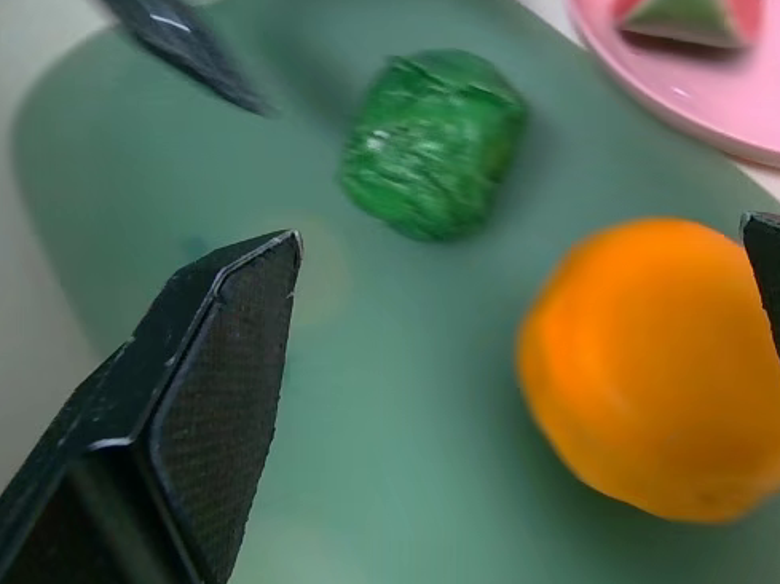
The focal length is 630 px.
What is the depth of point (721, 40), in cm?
24.6
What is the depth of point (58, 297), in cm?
20.5
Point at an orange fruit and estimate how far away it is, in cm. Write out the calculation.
Location: (651, 377)
Edge pixels: (604, 231), (701, 522)
Apparent span = sqrt((701 - 604)^2 + (522 - 231)^2) = 307 px
True span: about 6.8 cm
Distance = focal length * true span / apparent span = 630 * 6.8 / 307 = 14.0 cm
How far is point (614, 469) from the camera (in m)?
0.136
